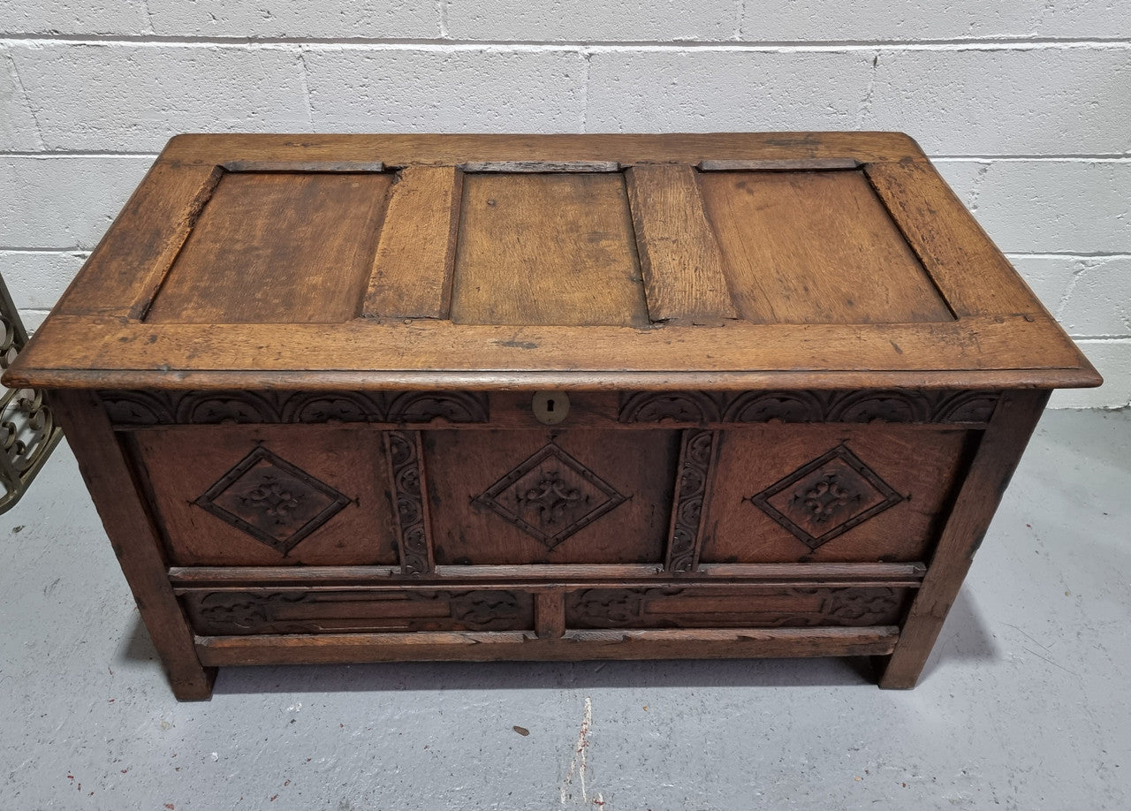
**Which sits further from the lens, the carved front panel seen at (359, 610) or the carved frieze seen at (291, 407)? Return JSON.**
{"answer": "carved front panel"}

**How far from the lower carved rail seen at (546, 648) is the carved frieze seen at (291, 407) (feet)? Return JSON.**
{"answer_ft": 1.5}

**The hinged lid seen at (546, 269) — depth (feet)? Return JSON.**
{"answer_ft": 4.4}

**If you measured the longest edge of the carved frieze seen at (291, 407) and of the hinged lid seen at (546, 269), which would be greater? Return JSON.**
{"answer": "hinged lid"}

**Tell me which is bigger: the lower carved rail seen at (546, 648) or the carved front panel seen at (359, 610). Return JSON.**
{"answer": "lower carved rail"}

